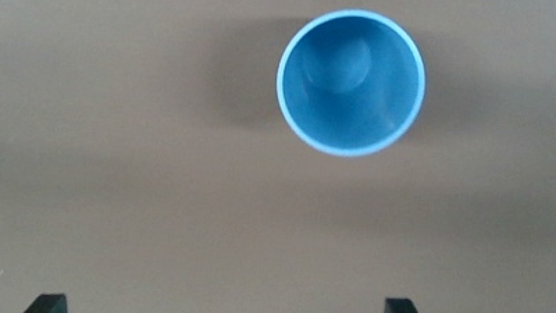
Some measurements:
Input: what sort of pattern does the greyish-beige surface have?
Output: plain, no obvious pattern
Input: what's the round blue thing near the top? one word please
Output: cup
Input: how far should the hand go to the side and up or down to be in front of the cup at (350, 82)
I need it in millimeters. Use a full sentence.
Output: To face the cup at (350, 82) head-on, the hand should translate 75 millimeters right and 56 millimeters up.
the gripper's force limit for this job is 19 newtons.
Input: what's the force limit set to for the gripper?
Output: it's set to 19 newtons.
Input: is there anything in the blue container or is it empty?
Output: it looks empty.
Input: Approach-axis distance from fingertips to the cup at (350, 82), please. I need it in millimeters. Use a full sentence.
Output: Counting only the direction the gripper points, the cup at (350, 82) is ahead of the jaw tips by 237 millimeters.
